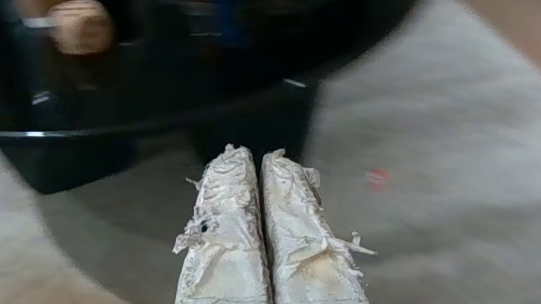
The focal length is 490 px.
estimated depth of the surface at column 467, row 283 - 31.7 inches.
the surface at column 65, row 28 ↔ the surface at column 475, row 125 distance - 34.3 inches.
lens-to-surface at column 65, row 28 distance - 21.5 inches.
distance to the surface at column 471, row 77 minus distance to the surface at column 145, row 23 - 23.8 inches.
